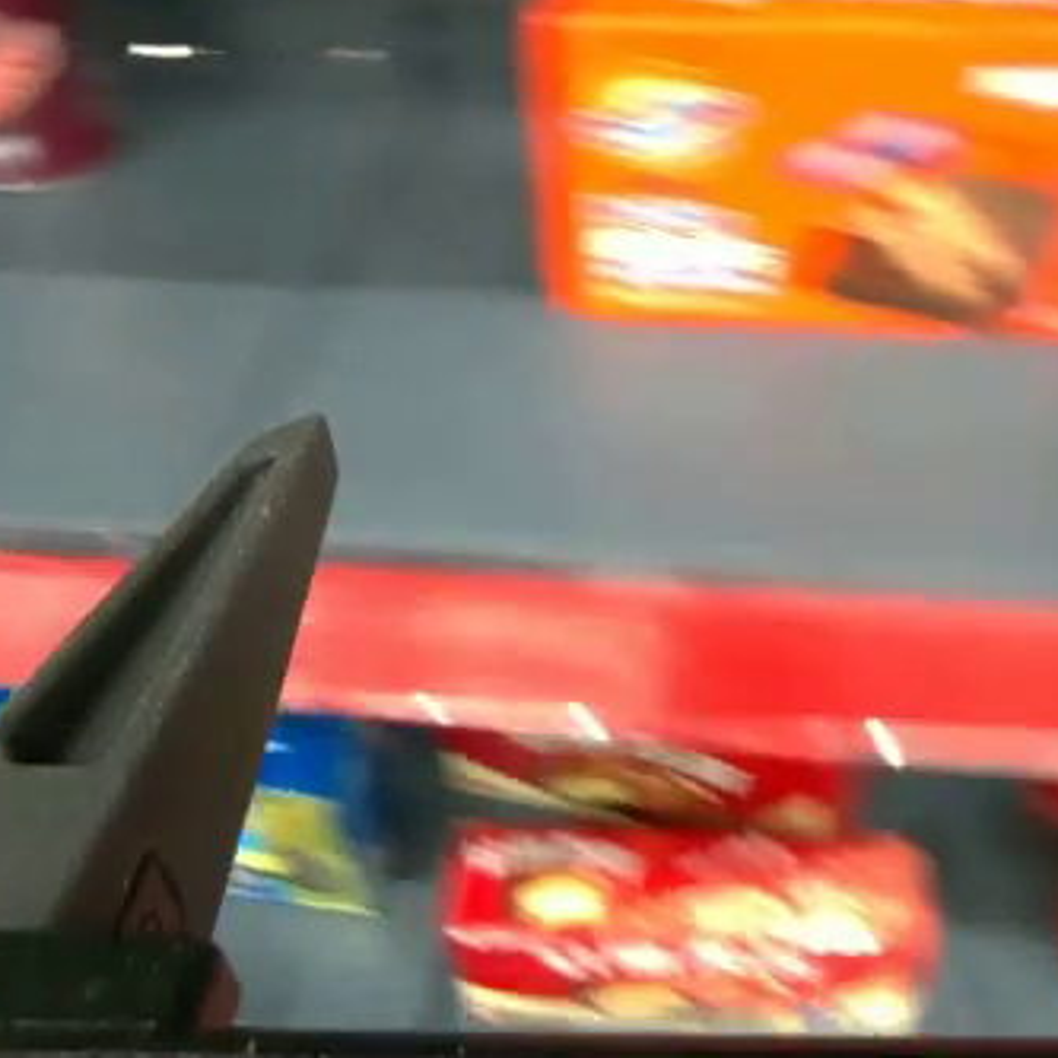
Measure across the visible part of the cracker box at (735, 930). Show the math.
Real span ≈ 24.0 cm
Edge pixels: (445, 923), (937, 936)
Apparent span = √((937 - 445)² + (936 - 923)²) = 492 px
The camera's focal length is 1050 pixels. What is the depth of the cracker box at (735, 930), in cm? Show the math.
Distance = focal length · real span / apparent span = 1050 · 24.0 / 492 = 51.2 cm
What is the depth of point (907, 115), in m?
0.314
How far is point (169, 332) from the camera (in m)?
0.355
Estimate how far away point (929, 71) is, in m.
0.306
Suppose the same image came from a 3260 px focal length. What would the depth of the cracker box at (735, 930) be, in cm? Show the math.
Distance = focal length · real span / apparent span = 3260 · 24.0 / 492 = 159.0 cm
